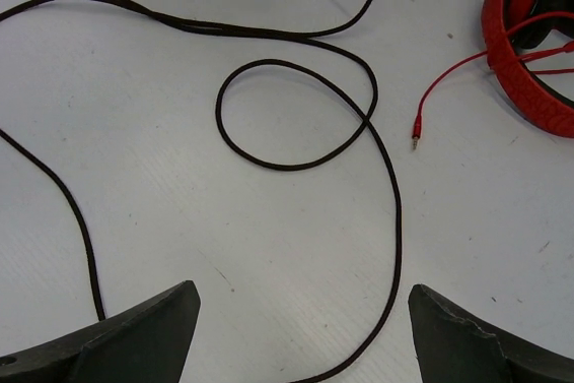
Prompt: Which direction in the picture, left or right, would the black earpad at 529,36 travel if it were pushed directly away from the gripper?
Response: right

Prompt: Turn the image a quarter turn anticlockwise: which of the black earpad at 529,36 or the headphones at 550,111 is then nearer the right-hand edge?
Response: the headphones

